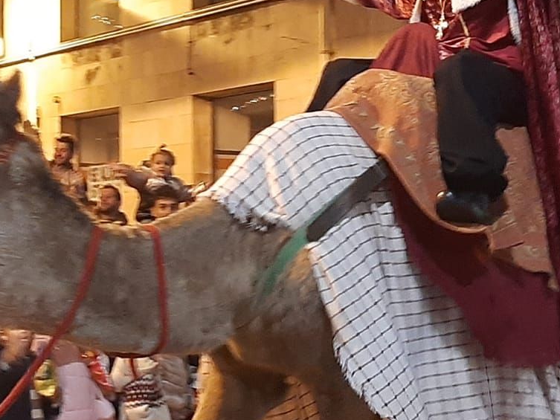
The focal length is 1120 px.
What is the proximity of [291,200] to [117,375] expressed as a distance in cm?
436

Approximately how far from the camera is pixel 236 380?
13.2 ft

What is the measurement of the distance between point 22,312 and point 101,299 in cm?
25

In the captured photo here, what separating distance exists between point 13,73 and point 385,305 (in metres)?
1.45

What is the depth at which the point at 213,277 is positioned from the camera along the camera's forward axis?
3.57 meters

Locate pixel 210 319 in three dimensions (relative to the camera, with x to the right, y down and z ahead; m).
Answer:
(-0.22, 0.35, 3.55)

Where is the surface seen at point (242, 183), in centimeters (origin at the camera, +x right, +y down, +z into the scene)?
(-13, -9, 377)

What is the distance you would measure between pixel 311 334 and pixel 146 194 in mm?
5996

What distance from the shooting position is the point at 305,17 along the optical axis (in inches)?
522

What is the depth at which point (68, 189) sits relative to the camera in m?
3.52

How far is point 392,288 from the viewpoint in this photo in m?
3.90

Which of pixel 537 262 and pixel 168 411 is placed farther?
pixel 168 411

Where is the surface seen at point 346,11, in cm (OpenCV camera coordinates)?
(76, -229, 1289)

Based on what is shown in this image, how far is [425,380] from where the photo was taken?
394cm

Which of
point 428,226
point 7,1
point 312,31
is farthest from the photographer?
point 7,1

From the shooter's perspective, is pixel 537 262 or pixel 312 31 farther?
pixel 312 31

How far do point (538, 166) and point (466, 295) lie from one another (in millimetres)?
711

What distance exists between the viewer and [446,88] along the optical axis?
4.08 metres

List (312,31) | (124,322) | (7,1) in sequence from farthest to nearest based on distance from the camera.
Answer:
(7,1) → (312,31) → (124,322)

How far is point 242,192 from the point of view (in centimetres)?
374

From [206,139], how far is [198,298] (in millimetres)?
11363

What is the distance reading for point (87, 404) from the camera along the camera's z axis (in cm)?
743

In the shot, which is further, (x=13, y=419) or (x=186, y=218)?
(x=13, y=419)
